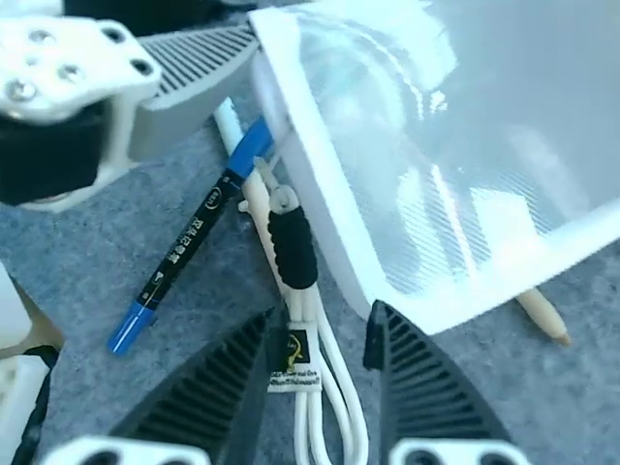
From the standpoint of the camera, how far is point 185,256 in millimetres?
205

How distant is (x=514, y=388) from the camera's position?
0.644 ft

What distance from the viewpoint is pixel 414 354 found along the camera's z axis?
10.3cm

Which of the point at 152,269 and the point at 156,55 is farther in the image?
the point at 152,269

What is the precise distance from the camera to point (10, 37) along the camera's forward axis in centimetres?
9.1

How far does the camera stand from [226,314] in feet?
0.683

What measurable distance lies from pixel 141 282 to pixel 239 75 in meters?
0.124

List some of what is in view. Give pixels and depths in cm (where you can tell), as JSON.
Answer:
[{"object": "black sleeve", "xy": [292, 247]}, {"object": "thin wooden pencil", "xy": [542, 314], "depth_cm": 20.0}, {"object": "blue cap", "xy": [131, 328], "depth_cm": 19.9}]

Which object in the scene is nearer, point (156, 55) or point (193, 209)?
point (156, 55)

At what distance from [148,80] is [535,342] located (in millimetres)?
192

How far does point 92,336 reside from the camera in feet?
0.672

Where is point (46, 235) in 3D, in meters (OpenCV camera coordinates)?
(-0.139, 0.002, 0.221)

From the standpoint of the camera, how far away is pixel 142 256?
0.218 m

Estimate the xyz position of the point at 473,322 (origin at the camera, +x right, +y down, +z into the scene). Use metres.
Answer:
(0.071, 0.042, 0.206)

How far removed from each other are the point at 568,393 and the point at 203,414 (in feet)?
0.580

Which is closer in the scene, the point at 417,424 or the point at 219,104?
the point at 417,424

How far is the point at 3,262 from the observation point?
0.216 metres

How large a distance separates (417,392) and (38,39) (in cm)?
11.2
